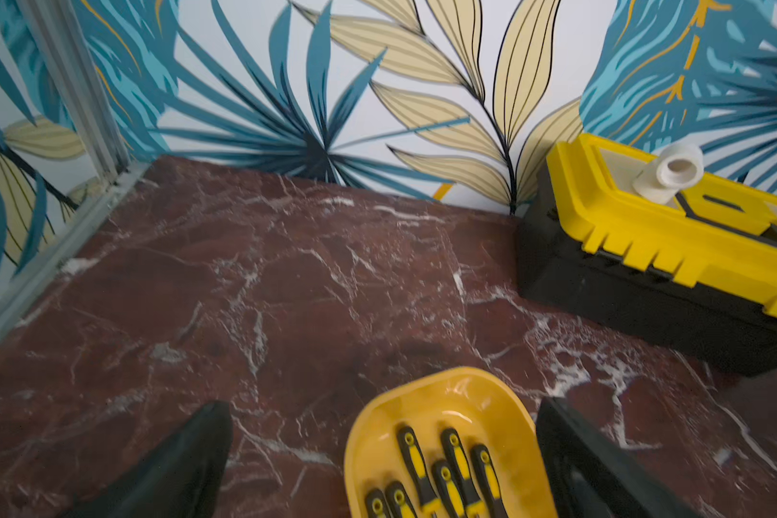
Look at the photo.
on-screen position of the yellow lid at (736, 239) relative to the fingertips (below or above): Above.
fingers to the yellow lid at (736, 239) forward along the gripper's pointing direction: 225mm.
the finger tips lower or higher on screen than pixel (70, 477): Higher.
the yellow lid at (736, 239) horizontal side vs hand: Right.
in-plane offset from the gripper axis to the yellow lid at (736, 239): 360mm right, then 68mm down.
